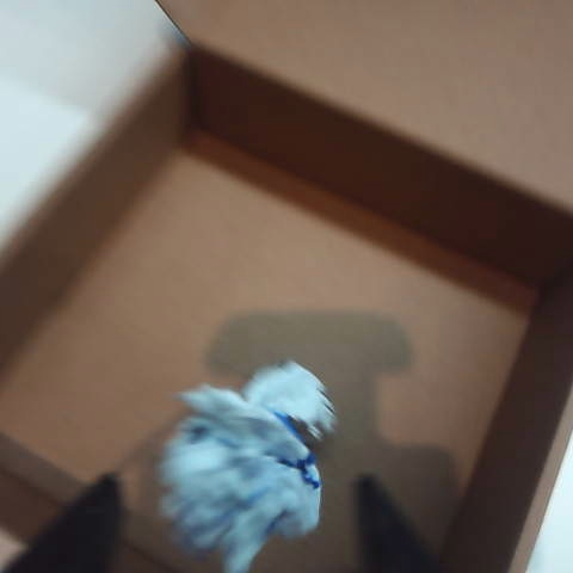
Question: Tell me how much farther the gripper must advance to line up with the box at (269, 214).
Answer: 185 millimeters

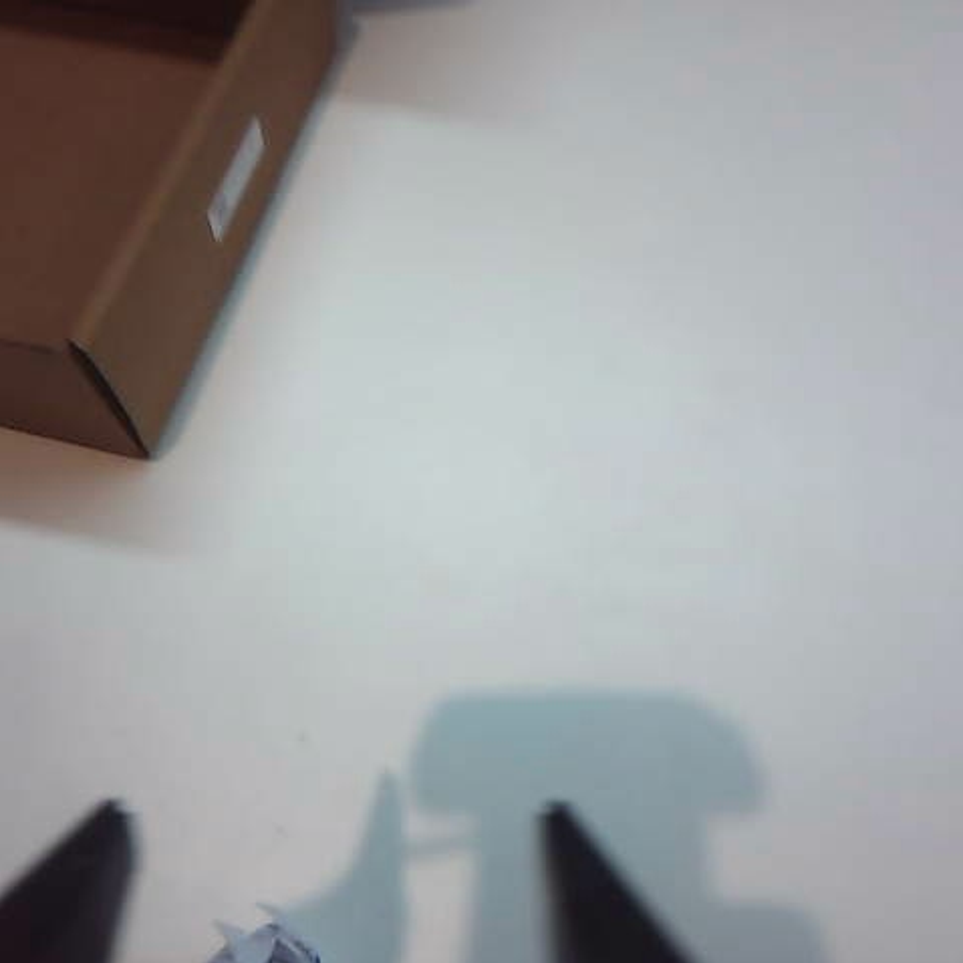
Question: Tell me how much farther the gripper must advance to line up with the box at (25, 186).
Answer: 275 millimeters

